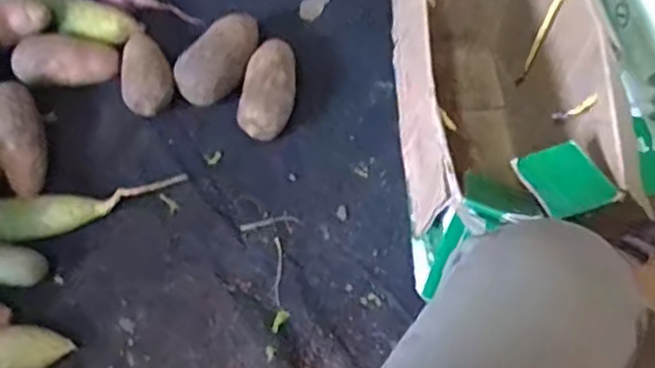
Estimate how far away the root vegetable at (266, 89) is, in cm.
91.0
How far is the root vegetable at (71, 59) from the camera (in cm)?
94.5
